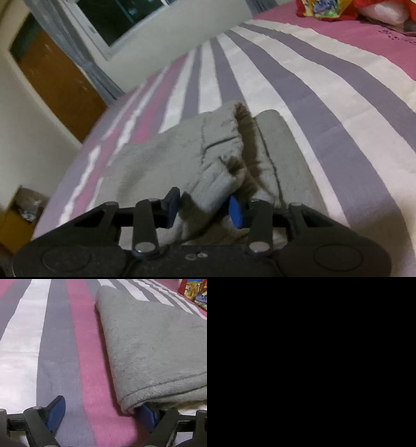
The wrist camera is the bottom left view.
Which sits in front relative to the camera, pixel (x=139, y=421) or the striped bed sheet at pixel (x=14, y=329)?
I'd say pixel (x=139, y=421).
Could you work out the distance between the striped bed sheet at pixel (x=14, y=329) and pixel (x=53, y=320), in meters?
0.064 m
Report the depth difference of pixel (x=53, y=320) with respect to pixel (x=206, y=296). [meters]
Something like -0.480 m.
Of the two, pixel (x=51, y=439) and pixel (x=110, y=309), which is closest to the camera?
The closer one is pixel (x=51, y=439).
